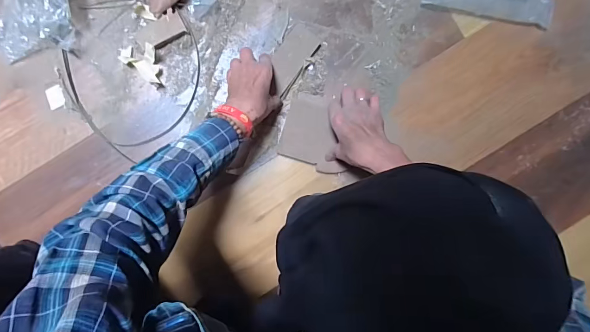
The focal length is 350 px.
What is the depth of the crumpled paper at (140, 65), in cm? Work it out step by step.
Edge pixels: (119, 50), (163, 84)
Real size ~ 9.1 cm
Apparent size = sqrt((163 - 119)**2 + (84 - 50)**2) = 56 px
Depth = focal length * real size / apparent size = 350 * 9.1 / 56 = 56.9 cm
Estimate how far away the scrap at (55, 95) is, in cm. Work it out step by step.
Edge pixels: (52, 86), (59, 108)
Real size ~ 4.0 cm
Apparent size = sqrt((59 - 52)**2 + (108 - 86)**2) = 23 px
Depth = focal length * real size / apparent size = 350 * 4.0 / 23 = 60.9 cm
